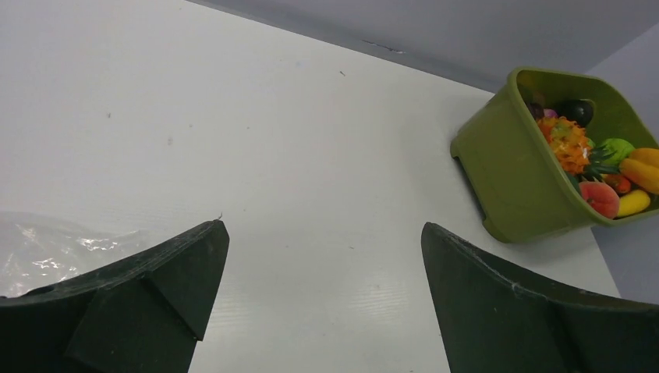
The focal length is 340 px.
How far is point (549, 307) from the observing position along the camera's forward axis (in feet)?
0.200

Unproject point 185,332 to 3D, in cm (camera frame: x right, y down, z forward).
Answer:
(-4.9, 5.0, 11.4)

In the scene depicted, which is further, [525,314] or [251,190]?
[251,190]

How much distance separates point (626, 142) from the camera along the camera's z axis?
0.639m

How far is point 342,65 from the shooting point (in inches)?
24.48

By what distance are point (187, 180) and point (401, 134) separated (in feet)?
1.208

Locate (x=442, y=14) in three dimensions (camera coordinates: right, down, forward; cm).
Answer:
(22.1, -33.6, 65.7)

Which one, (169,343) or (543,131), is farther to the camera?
(543,131)

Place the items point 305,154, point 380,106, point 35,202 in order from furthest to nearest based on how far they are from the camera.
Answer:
point 380,106, point 305,154, point 35,202

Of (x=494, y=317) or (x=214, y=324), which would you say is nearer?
(x=494, y=317)

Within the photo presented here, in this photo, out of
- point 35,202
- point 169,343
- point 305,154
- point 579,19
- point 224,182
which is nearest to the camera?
point 169,343

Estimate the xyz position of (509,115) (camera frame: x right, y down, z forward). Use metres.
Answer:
(0.282, -0.111, 0.525)

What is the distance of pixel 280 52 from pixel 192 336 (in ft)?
1.740

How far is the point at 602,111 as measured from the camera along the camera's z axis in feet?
2.337

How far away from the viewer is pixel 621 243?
0.682 meters

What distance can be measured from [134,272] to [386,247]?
0.421 meters

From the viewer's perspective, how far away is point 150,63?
1.505 feet

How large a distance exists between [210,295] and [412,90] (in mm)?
626

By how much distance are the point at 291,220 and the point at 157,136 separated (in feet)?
0.642

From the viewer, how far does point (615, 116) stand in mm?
697

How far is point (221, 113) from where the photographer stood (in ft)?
1.544

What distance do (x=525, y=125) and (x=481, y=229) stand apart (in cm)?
18.8

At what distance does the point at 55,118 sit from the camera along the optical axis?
14.92 inches
